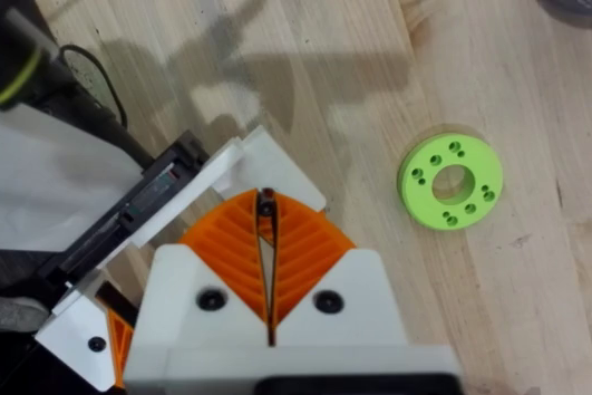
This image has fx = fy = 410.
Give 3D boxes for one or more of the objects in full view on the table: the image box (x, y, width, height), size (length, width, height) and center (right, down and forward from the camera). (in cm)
green plastic ring: [398, 133, 105, 97]; [8.9, 8.5, 2.1]; [13.6, -1.6, 38.6] cm

